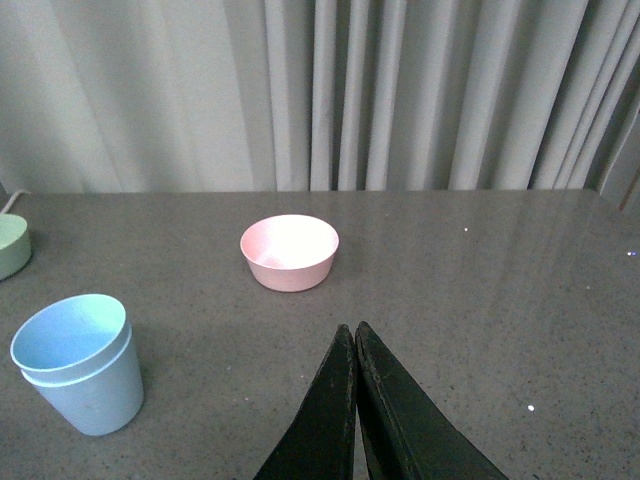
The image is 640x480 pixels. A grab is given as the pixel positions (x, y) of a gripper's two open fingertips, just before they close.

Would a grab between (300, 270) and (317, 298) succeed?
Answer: Yes

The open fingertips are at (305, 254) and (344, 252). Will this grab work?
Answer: Yes

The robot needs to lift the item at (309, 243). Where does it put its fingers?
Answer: [[224, 268], [275, 260]]

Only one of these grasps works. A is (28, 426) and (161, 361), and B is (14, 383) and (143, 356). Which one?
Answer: B

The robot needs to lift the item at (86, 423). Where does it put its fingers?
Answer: [[16, 385], [139, 327]]

